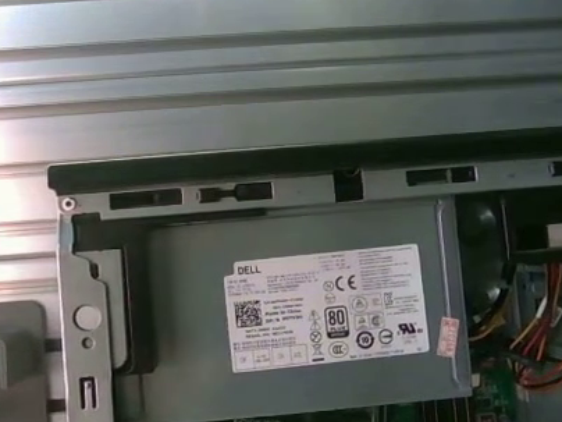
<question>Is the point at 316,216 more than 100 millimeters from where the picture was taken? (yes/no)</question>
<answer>yes</answer>
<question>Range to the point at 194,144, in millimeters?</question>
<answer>376 millimeters</answer>
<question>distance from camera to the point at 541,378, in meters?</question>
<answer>0.357 meters</answer>
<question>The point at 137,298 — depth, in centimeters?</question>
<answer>19.6 centimeters</answer>
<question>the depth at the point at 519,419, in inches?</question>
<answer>14.5 inches</answer>
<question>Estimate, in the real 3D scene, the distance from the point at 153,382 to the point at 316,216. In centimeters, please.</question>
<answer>9.0 centimeters</answer>
